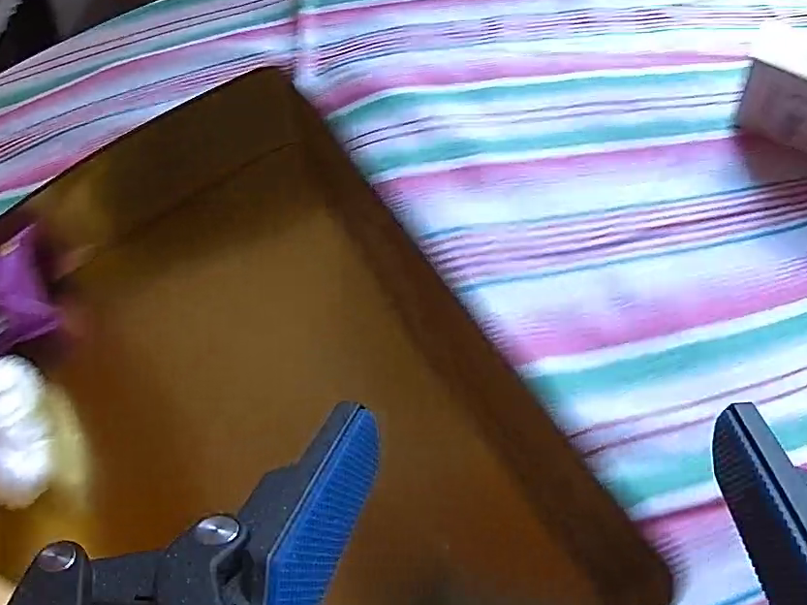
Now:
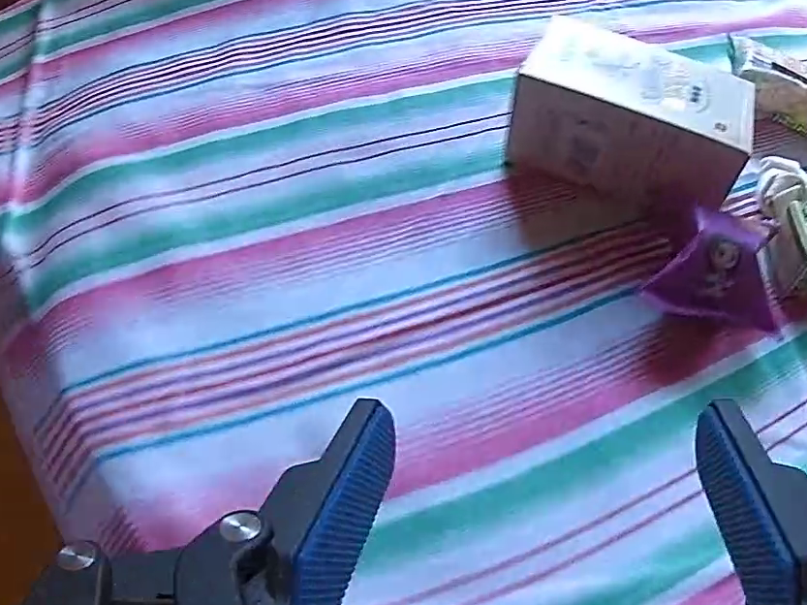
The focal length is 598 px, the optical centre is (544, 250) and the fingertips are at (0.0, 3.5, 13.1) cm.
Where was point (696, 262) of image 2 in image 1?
out of view
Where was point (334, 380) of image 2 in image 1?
[625, 251]
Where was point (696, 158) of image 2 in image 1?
out of view
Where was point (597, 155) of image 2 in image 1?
[802, 123]
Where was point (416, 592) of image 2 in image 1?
[691, 400]
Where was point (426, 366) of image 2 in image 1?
[693, 248]
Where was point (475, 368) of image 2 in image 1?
[726, 254]
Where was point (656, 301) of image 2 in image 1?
out of view
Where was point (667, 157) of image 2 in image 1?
out of view
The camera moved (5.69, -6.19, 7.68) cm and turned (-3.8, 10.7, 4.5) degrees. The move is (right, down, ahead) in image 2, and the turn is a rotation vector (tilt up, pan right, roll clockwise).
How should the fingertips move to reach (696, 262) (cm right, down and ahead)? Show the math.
Match in image 1: out of view, so can't triangulate
Estimated depth ≈ 21.0 cm
Right of the camera ≈ 5.5 cm
Down from the camera ≈ 0.5 cm
From the fingertips = (right, down, depth) − fingertips = (5.5, 0.5, 21.0) − (0.0, 3.5, 13.1) = (5.5, -3.0, 7.9) cm
Is that point where the fingertips would close? no
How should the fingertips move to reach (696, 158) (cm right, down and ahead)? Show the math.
Match in image 1: out of view, so can't triangulate
Estimated depth ≈ 23.0 cm
Right of the camera ≈ 6.0 cm
Down from the camera ≈ -3.6 cm
From the fingertips = (right, down, depth) − fingertips = (6.0, -3.6, 23.0) − (0.0, 3.5, 13.1) = (6.0, -7.1, 9.9) cm
Is that point where the fingertips would close? no
